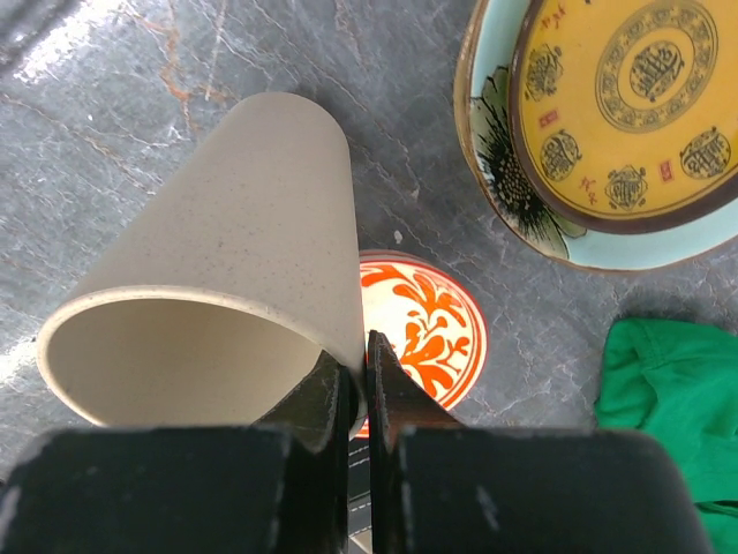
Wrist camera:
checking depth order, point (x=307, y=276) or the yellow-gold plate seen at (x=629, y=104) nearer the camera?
point (x=307, y=276)
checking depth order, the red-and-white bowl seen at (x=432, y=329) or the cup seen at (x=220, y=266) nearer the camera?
cup
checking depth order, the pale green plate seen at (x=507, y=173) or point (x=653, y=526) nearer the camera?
point (x=653, y=526)
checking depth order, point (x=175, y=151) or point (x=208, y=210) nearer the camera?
point (x=208, y=210)
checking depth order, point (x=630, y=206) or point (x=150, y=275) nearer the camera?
point (x=150, y=275)
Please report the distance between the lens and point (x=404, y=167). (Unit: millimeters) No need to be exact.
242
